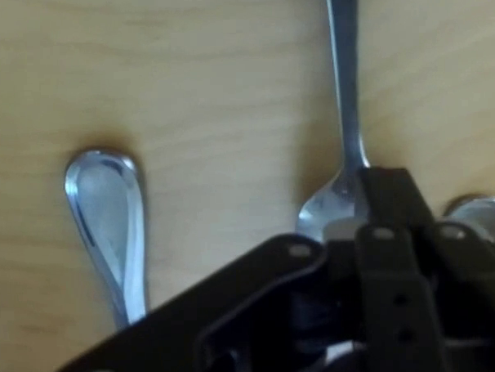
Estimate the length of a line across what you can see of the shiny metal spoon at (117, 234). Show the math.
Actual span ≈ 2.2 cm
Edges: (85, 245), (143, 227)
Span in the image = √((143 - 85)² + (245 - 227)²) = 61 px
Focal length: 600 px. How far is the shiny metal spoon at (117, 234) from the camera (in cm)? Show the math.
Depth = focal length × actual span / span in the image = 600 × 2.2 / 61 = 21.6 cm
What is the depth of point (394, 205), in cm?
14.1
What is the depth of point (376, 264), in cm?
11.2
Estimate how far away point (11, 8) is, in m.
0.181
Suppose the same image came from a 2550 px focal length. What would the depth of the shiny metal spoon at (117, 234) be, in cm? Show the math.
Depth = focal length × actual span / span in the image = 2550 × 2.2 / 61 = 92.0 cm
